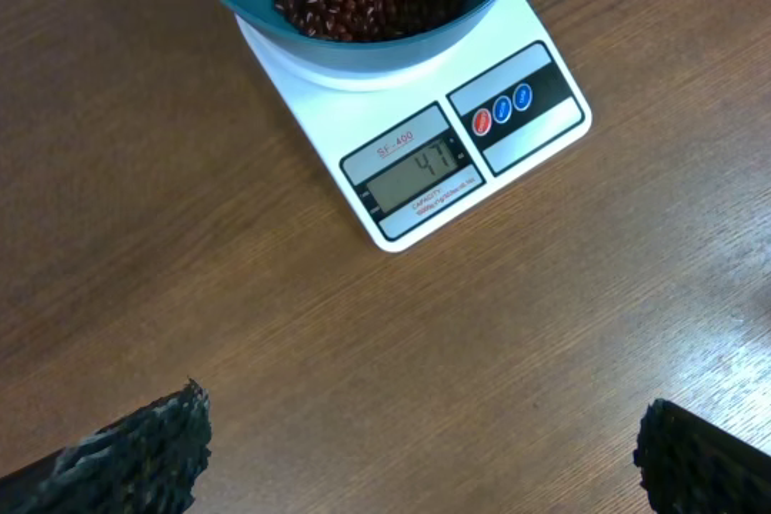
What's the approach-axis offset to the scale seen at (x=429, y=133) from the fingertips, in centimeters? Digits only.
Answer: 20.3
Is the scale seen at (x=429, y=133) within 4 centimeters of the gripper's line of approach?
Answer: yep
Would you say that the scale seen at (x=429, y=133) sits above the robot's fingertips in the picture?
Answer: yep
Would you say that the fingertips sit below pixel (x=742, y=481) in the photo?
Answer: nope
